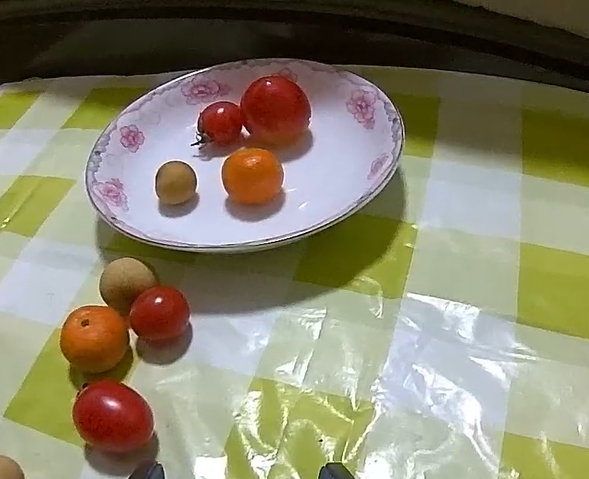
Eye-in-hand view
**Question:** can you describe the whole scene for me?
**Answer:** a shiny green and white checked cloth covers a table, with a floral white plate near the back holding two red tomatoes, a small orange citrus fruit and a little round brown fruit. more red, orange and brown fruits sit on the cloth in front of the plate, toward the left. two dark gripper tips poke in at the bottom edge, and the area behind the table is dark.

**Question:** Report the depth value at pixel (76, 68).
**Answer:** 471 mm

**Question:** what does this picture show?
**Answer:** a white plate with pink flowers holds some small round fruits, with more of them lying beside it on a green and white checked tablecloth.

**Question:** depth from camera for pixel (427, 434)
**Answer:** 212 mm

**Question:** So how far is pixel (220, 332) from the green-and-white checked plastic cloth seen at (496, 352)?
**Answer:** 129 mm

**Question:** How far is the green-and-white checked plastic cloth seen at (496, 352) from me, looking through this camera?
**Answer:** 236 mm

